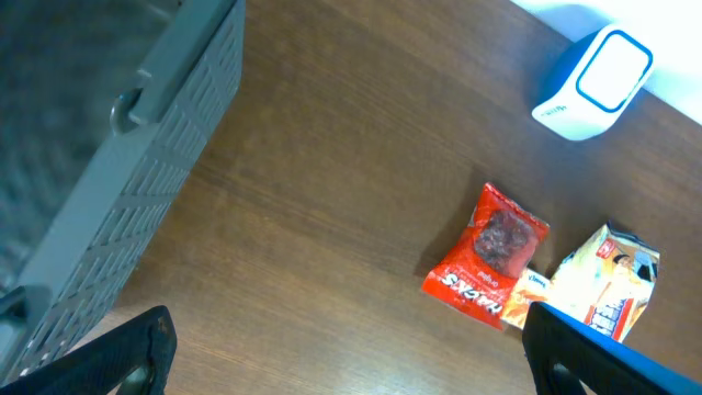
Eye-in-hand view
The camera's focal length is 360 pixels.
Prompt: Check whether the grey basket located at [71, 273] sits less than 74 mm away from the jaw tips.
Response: no

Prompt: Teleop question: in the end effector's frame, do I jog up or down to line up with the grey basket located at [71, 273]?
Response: down

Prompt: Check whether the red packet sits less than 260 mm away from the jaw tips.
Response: no

